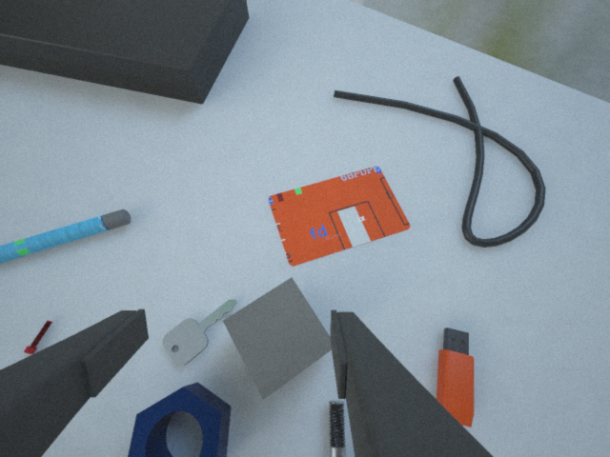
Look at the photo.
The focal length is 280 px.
Q1. Tell me the distance from the viewpoint to the pen at pixel x=64, y=235.
[A] 172 millimetres
[B] 253 millimetres
A1. A

Q2. What distance separates the bolt at pixel x=336, y=428 from the camera?
[A] 63 millimetres
[B] 135 millimetres
[C] 614 millimetres
[D] 287 millimetres
A2. B

Q3. How far is it from the nut at pixel x=190, y=402 over to the block at pixel x=277, y=336?
[A] 52 millimetres
[B] 28 millimetres
[C] 15 millimetres
A3. A

Q4. What's the spatial distance between the key at pixel x=193, y=335 and the plug at pixel x=456, y=376?
[A] 142 millimetres
[B] 78 millimetres
[C] 43 millimetres
A4. A

Q5. Please tell me the depth of the plug at pixel x=456, y=376 as seen from the camera.
[A] 289 millimetres
[B] 143 millimetres
A5. B

Q6. The bolt at pixel x=336, y=428 and point x=209, y=190: distance?
[A] 1087 millimetres
[B] 162 millimetres
[C] 306 millimetres
[D] 577 millimetres
A6. B

Q7. Can you tell how far point x=471, y=113 is from the camera?
[A] 224 millimetres
[B] 105 millimetres
A7. A

